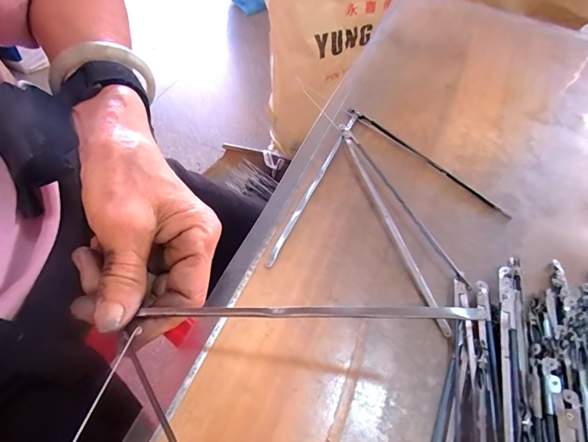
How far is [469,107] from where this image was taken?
0.374m

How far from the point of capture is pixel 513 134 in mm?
350

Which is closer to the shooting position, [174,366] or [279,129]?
[174,366]

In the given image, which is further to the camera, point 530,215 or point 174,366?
point 530,215

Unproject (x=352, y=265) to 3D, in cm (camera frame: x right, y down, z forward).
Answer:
(4.2, 3.2, 25.5)

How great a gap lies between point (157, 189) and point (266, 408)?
0.450ft

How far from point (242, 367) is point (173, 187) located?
0.112 meters

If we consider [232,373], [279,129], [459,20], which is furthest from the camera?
[279,129]

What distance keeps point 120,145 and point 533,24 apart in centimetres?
55.0

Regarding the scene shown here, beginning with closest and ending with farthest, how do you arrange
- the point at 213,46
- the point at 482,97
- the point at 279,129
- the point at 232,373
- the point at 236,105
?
the point at 232,373 < the point at 482,97 < the point at 279,129 < the point at 236,105 < the point at 213,46

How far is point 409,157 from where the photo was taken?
0.319m

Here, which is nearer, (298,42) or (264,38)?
(298,42)

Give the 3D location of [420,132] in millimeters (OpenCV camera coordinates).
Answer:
(119, -83, 336)

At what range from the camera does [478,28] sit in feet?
1.461

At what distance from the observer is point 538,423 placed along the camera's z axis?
0.183m

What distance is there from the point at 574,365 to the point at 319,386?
0.453 ft

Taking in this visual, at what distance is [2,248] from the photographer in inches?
10.22

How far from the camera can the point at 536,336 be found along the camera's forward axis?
22.2 cm

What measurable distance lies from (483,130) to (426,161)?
0.266ft

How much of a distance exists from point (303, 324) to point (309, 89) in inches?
27.12

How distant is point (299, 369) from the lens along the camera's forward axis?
21.3 cm

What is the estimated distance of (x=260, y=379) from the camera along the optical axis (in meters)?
0.208

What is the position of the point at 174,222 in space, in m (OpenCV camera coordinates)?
(-0.067, 0.001, 0.198)
